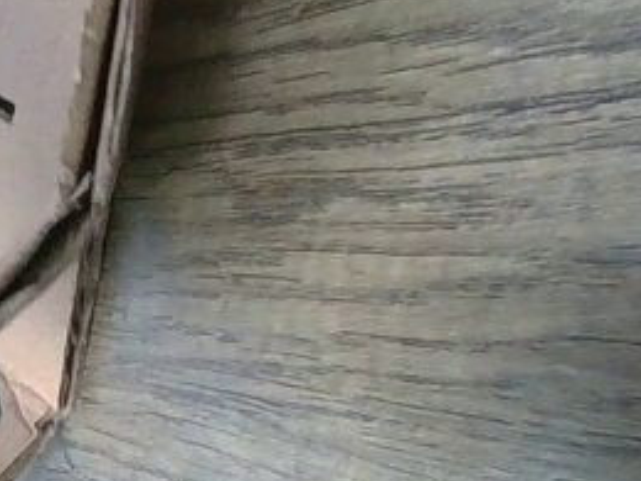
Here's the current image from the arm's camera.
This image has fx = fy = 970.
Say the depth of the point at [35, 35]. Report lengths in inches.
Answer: 8.0 in
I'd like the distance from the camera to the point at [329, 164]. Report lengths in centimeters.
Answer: 13.6 cm
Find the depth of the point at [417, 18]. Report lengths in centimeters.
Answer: 12.5 cm
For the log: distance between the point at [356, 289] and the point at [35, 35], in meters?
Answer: 0.110 m
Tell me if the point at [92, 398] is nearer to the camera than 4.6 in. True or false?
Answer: false
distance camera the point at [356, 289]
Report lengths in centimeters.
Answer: 13.2 cm
